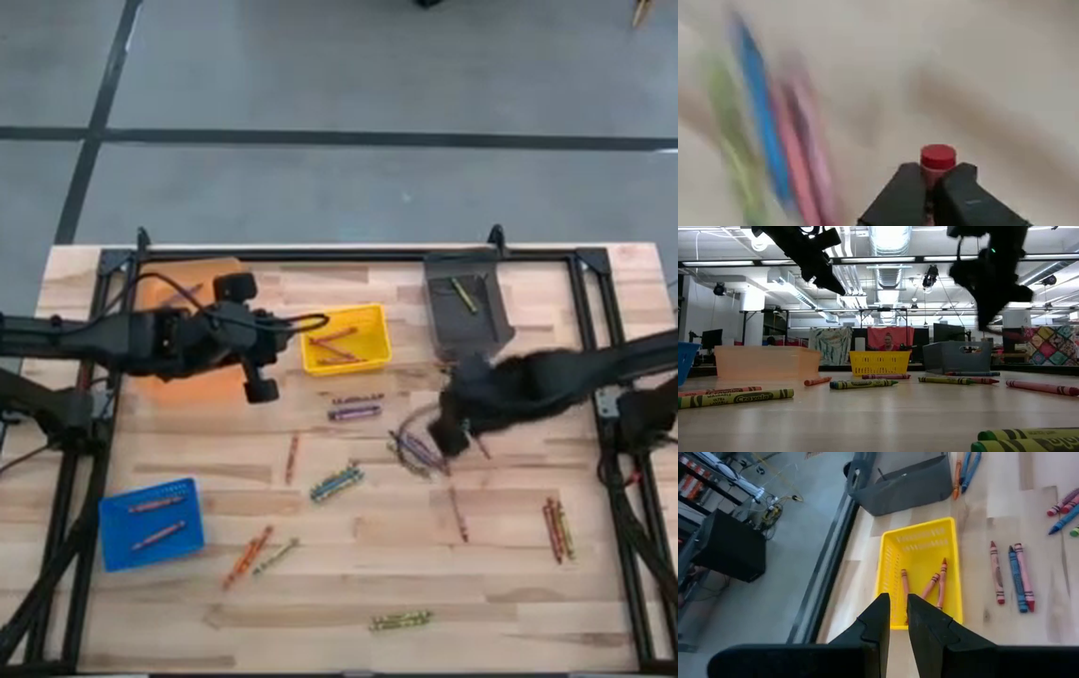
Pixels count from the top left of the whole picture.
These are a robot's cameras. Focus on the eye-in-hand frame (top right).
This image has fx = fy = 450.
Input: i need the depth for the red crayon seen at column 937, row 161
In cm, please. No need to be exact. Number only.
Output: 10
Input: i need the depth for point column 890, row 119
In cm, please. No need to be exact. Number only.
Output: 21
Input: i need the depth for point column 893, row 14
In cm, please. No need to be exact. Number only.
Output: 21
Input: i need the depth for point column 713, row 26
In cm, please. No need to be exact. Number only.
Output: 22
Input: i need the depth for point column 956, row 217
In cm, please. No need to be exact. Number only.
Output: 8
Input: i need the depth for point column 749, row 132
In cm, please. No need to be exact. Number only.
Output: 22
